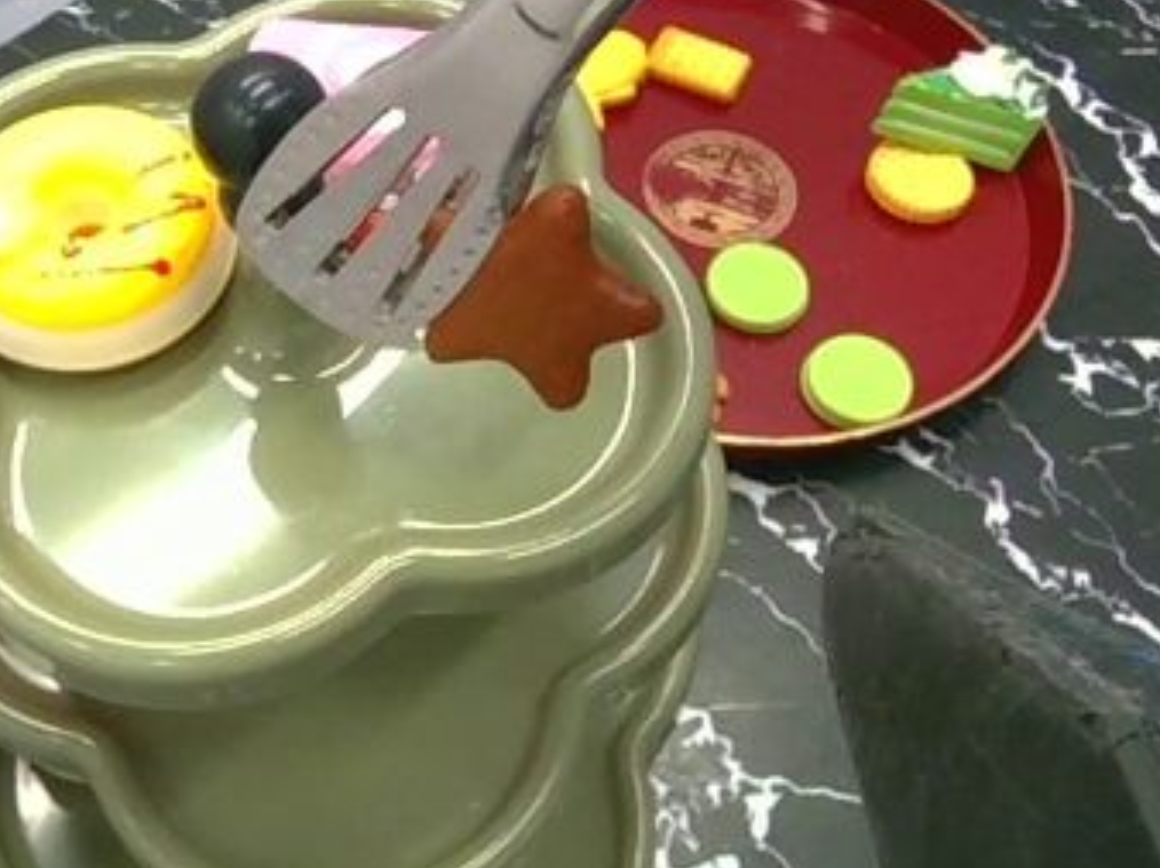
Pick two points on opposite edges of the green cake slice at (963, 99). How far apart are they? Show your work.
True span ≈ 6.6 cm
Opposite edges: (901, 82), (1043, 121)
Span in pixels = √((1043 - 901)² + (121 - 82)²) = 147 px
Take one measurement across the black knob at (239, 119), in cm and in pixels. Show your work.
True span ≈ 2.6 cm
Opposite edges: (206, 161), (288, 59)
Span in pixels = √((288 - 206)² + (161 - 59)²) = 131 px
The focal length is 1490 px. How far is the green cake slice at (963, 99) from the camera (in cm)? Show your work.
Depth = focal length · true span / span in pixels = 1490 · 6.6 / 147 = 66.9 cm
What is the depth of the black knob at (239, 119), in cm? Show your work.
Depth = focal length · true span / span in pixels = 1490 · 2.6 / 131 = 29.6 cm
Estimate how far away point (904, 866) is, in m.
0.127
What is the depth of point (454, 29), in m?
0.250
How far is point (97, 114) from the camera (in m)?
0.358
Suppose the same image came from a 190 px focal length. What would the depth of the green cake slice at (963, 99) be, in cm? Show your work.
Depth = focal length · true span / span in pixels = 190 · 6.6 / 147 = 8.5 cm
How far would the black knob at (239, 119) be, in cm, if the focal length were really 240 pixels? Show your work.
Depth = focal length · true span / span in pixels = 240 · 2.6 / 131 = 4.8 cm
